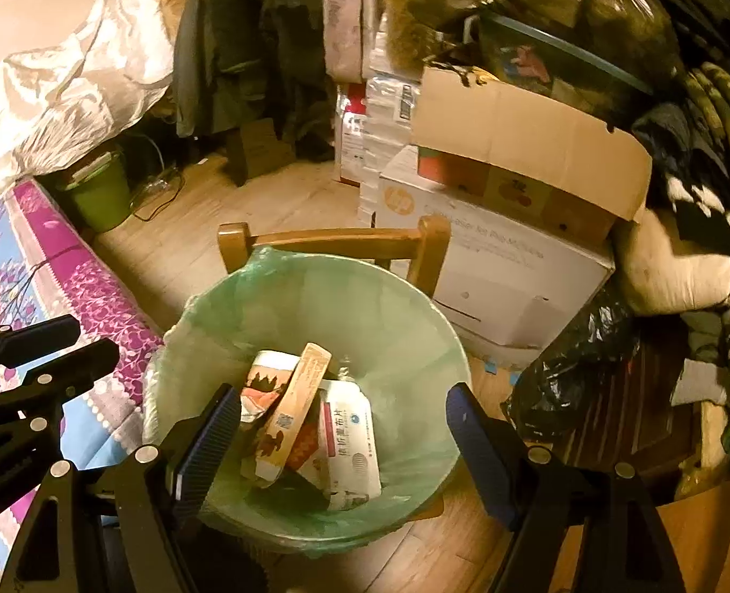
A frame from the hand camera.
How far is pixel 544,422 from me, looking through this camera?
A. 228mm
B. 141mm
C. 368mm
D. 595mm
D
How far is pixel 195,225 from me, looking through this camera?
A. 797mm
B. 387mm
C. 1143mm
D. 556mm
C
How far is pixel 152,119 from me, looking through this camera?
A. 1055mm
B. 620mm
A
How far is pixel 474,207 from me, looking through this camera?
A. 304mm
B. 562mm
B
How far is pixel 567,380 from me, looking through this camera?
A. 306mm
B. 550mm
B
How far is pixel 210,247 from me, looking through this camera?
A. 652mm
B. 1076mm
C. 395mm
B
